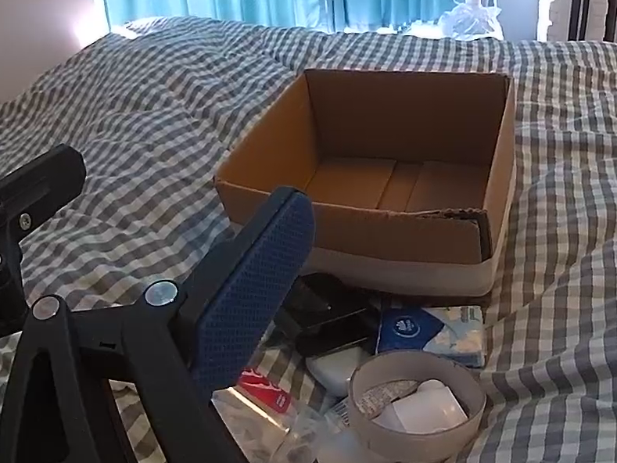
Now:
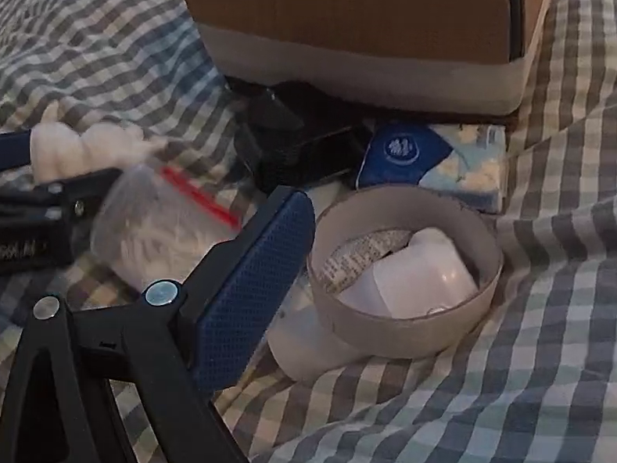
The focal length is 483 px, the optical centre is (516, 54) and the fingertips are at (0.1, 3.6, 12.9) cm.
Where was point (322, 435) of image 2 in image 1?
out of view
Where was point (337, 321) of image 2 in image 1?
[369, 438]
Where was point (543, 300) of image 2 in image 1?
[515, 423]
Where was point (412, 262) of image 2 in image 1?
[421, 401]
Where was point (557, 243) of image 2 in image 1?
[523, 387]
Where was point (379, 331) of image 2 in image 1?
[400, 443]
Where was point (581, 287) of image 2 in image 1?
[540, 413]
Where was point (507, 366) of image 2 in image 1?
out of view
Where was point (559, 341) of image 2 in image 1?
[526, 446]
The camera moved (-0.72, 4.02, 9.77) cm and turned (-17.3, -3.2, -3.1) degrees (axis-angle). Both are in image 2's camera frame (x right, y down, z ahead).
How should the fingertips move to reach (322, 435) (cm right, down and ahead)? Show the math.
Same point in image 1: out of view, so can't triangulate
Depth by eye ~ 11.8 cm
Right of the camera ~ -6.7 cm
Down from the camera ~ 13.2 cm
From the fingertips = (right, down, depth) - fingertips = (-6.7, 13.2, 11.8) - (0.1, 3.6, 12.9) = (-6.8, 9.6, -1.1) cm
Between the fingers? no
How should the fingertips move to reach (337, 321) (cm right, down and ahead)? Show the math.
Same point in image 1: (369, 438)
Lens distortion: too large to triangulate
Depth by eye ~ 16.7 cm
Right of the camera ~ -7.4 cm
Down from the camera ~ 11.0 cm
From the fingertips = (right, down, depth) - fingertips = (-7.4, 11.0, 16.7) - (0.1, 3.6, 12.9) = (-7.5, 7.4, 3.8) cm
Between the fingers? no
